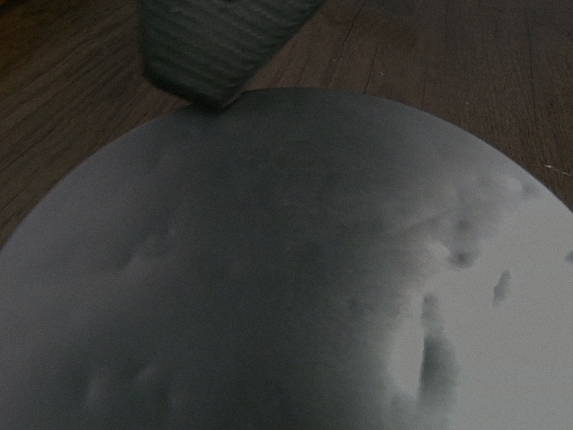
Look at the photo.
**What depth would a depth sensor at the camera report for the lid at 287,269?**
~45 mm

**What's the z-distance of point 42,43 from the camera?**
~188 mm

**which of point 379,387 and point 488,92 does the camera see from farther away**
point 488,92

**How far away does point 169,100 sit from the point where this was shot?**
~168 mm

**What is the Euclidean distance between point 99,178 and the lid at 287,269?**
~33 mm

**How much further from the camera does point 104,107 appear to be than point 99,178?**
~107 mm

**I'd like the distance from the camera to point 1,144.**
~143 mm

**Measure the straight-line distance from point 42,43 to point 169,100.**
~88 mm

